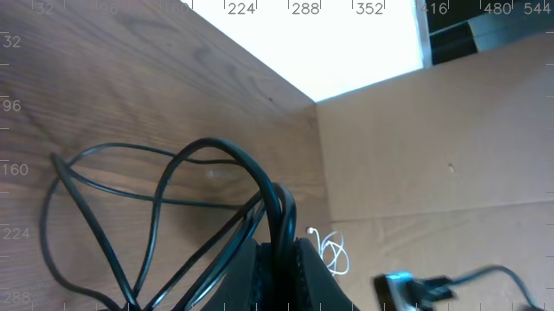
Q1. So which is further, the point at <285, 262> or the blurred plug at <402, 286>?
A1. blurred plug at <402, 286>

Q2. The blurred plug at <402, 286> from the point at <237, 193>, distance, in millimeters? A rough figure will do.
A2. 334

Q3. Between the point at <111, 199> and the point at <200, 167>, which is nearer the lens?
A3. point at <111, 199>

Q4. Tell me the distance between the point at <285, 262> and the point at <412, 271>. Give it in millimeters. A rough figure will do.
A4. 828

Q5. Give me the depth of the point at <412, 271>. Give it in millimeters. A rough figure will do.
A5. 769

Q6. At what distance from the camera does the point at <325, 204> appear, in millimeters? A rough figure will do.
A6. 888

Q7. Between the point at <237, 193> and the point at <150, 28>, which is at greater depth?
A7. point at <237, 193>

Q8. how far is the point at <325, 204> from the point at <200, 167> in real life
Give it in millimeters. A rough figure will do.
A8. 529

